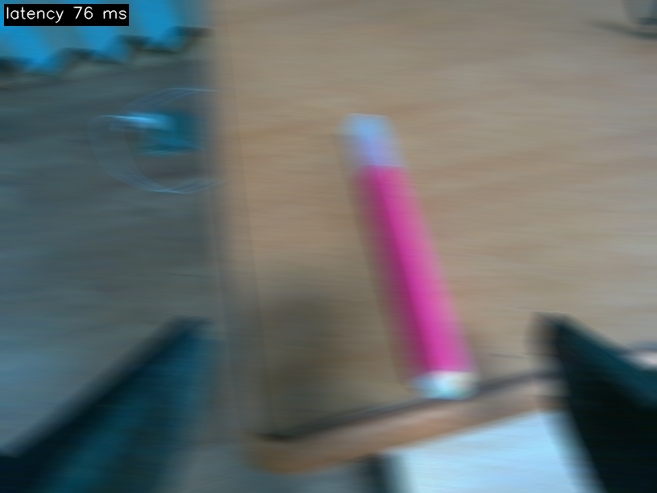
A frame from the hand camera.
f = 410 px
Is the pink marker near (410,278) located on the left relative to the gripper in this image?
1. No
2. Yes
1.
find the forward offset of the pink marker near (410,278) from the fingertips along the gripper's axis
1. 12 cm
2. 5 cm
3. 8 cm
2.
